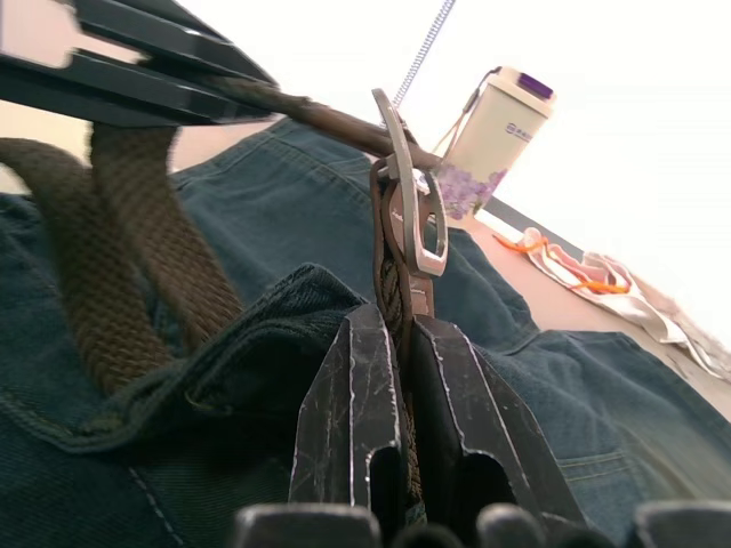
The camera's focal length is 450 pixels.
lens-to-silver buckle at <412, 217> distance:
0.102 m
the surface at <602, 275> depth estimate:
0.606 m
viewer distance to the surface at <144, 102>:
0.124 m
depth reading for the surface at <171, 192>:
0.134 m
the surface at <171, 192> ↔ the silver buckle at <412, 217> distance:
0.077 m
